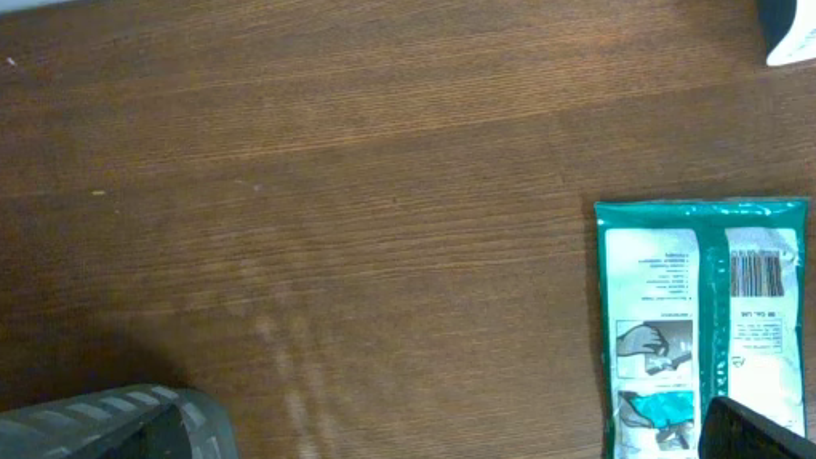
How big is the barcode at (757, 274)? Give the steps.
Physical size ≈ 3.4 cm
Edge pixels: (732, 274), (781, 274)
Size in the image = 781 − 732 = 49 px
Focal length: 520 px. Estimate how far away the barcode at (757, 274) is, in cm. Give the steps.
Depth = focal length × physical size / size in the image = 520 × 3.4 / 49 = 36.1 cm
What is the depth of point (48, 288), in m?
0.40
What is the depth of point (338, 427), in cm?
37.9
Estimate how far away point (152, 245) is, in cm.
39.5
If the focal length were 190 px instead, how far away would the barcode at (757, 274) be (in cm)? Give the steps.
Depth = focal length × physical size / size in the image = 190 × 3.4 / 49 = 13.2 cm
